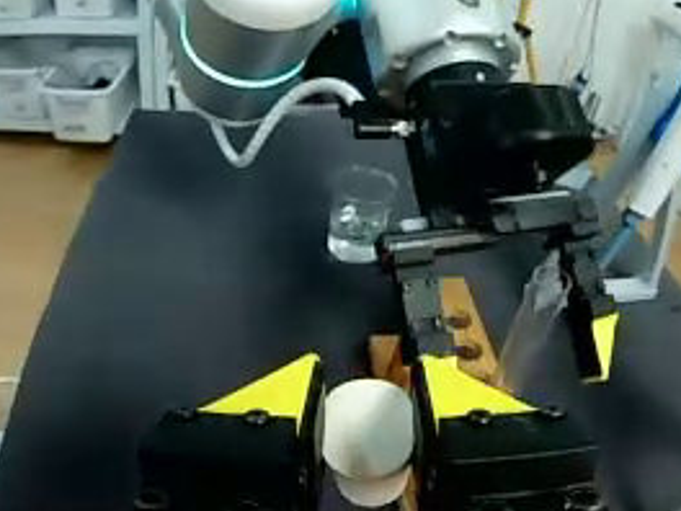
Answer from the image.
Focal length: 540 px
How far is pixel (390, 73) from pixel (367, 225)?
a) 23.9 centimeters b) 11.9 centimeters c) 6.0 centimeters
a
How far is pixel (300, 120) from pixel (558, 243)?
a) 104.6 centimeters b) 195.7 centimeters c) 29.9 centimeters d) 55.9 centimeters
d
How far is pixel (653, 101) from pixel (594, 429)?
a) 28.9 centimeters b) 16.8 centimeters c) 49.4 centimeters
a
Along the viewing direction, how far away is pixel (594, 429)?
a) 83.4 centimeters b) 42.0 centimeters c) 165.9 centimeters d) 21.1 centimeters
b
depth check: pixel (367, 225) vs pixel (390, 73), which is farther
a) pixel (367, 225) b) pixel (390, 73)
a
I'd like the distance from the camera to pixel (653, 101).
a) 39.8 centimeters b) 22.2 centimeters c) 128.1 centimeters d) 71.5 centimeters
a
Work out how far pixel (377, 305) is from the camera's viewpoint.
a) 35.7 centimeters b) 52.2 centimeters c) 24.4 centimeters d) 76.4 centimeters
b
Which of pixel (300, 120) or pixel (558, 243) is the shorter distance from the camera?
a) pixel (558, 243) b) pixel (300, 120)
a
